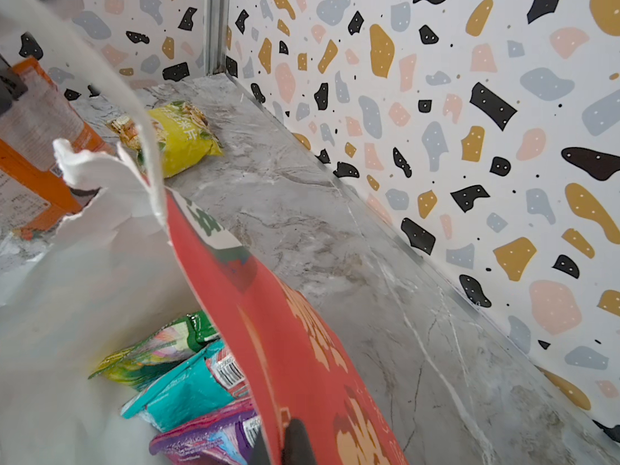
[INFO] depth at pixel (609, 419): 44.8 cm
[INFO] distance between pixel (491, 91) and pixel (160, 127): 41.0 cm
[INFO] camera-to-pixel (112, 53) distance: 64.1 cm
